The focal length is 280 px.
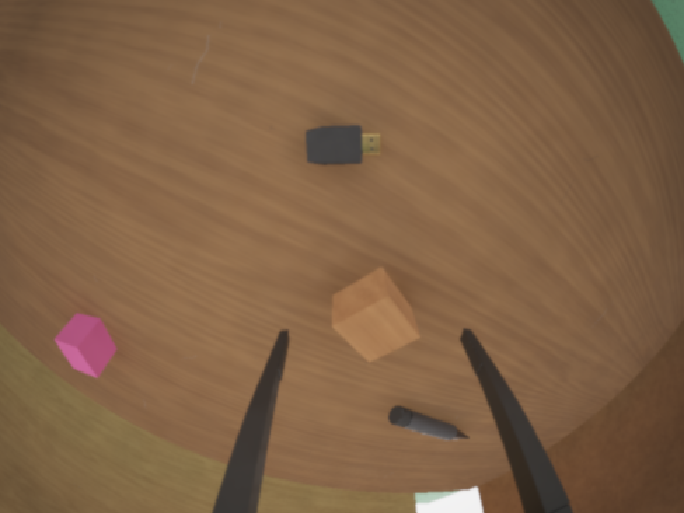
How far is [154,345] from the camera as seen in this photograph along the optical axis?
0.16 m

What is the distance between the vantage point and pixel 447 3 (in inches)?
2.85

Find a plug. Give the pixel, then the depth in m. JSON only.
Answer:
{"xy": [339, 145], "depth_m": 0.096}

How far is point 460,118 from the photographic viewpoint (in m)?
0.10

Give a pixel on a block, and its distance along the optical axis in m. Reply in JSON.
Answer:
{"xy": [373, 316], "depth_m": 0.115}

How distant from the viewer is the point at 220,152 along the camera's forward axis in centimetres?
10.3

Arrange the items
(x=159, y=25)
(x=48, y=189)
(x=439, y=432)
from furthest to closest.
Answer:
(x=439, y=432) → (x=48, y=189) → (x=159, y=25)

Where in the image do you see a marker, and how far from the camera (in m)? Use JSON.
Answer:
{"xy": [423, 423], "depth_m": 0.184}

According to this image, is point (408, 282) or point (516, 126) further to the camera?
point (408, 282)

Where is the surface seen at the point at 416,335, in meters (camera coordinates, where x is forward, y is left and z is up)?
(0.121, -0.034, -0.036)

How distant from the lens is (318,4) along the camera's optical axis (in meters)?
0.07

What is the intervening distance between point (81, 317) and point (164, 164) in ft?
0.52

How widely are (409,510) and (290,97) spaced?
0.78m

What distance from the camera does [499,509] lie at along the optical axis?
32.9 cm

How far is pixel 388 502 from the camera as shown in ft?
1.53

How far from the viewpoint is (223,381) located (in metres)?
0.18

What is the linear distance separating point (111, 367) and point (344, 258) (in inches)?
9.53

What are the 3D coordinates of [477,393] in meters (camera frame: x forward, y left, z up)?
(0.186, -0.108, -0.108)

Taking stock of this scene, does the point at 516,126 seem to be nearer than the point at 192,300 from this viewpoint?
Yes

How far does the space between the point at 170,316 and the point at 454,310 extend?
16.6 centimetres
